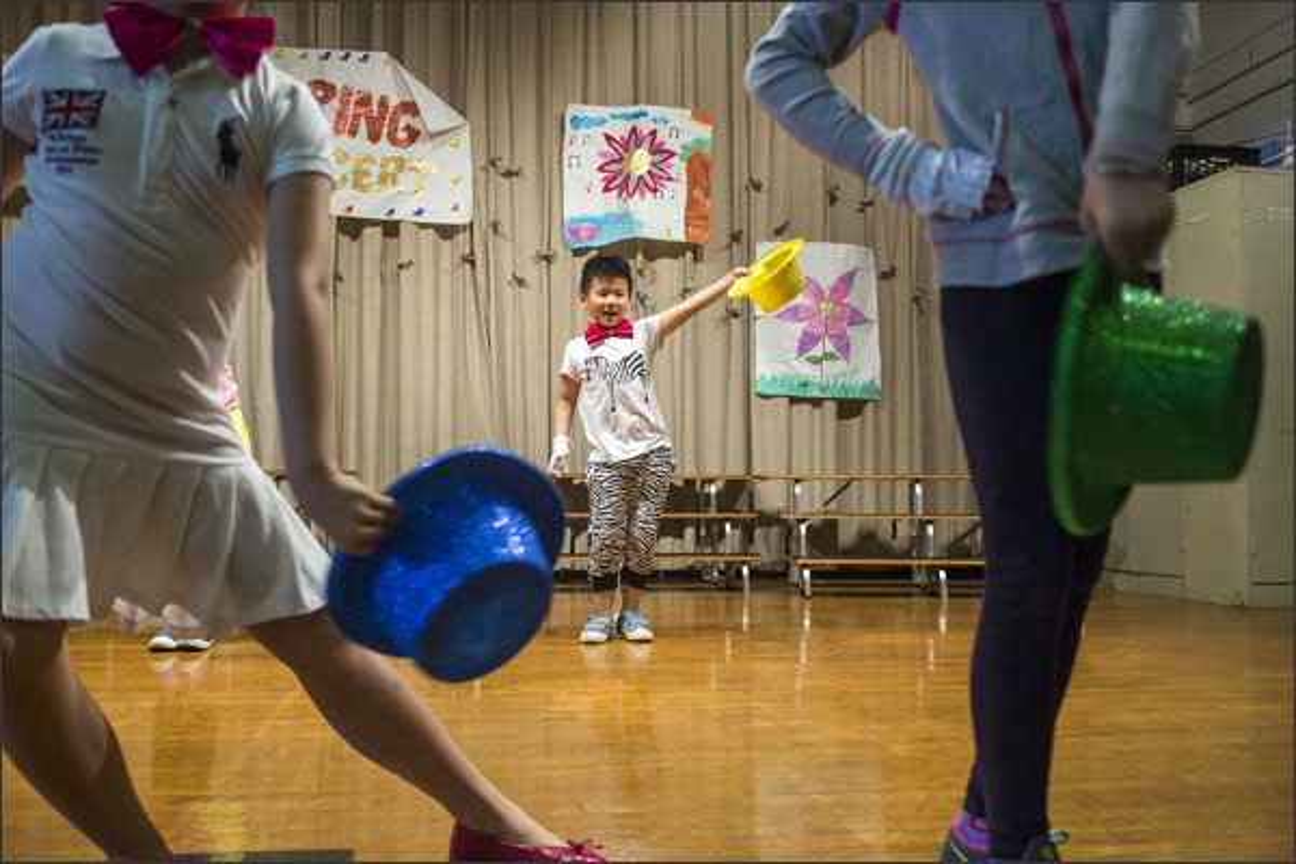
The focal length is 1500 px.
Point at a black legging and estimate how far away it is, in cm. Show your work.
Position in the image: (1018, 549)
Edges: (1005, 290), (1018, 856)
Span in the image = √((1018 - 1005)² + (856 - 290)²) = 566 px
Real span ≈ 62.3 cm
Distance from the camera = focal length × real span / span in the image = 1500 × 62.3 / 566 = 165.1 cm
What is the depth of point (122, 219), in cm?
160.1
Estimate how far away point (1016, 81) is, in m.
1.606
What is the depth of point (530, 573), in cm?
162.3
